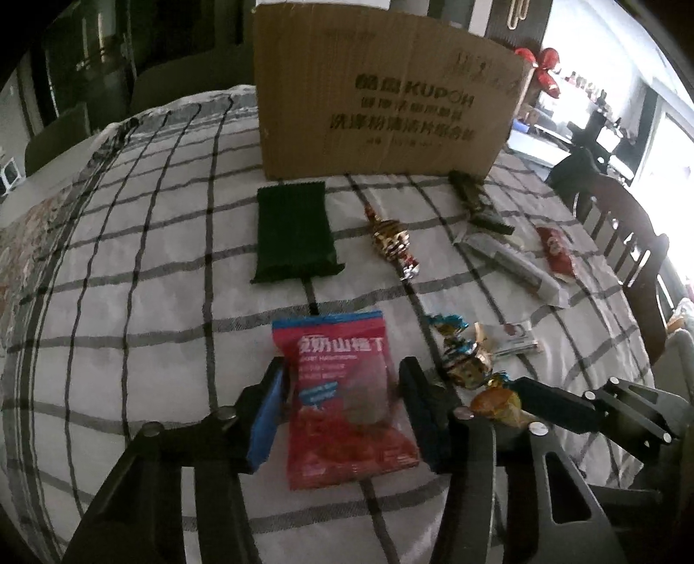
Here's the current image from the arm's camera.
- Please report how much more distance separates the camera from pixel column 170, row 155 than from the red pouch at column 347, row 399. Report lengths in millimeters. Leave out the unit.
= 132
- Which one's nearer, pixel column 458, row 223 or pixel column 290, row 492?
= pixel column 290, row 492
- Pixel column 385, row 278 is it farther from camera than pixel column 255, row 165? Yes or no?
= No.
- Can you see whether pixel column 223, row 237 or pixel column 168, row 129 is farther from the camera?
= pixel column 168, row 129
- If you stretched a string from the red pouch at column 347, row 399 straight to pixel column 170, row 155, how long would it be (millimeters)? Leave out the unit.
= 321
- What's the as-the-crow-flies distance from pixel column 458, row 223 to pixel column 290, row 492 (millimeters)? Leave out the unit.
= 215
